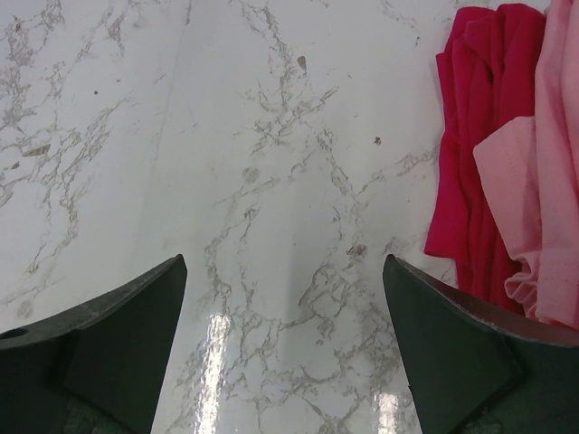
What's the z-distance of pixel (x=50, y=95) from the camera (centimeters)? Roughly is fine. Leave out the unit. 32
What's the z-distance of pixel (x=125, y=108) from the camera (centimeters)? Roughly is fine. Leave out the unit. 30
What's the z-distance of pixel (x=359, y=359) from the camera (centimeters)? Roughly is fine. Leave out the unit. 22
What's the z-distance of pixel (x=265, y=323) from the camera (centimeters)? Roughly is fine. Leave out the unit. 23
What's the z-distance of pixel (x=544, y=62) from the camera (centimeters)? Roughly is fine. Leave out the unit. 18
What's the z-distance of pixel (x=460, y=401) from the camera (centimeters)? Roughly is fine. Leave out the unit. 9
